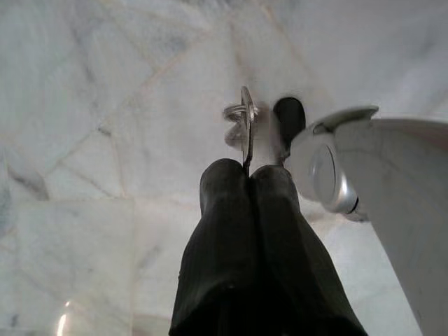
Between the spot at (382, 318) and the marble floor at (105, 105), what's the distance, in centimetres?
82.4 cm
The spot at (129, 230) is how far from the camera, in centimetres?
70.1 cm
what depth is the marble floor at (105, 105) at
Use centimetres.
64.1 cm
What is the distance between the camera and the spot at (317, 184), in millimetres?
273 mm
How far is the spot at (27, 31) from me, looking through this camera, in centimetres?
62.9 cm
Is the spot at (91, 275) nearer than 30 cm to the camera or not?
Nope
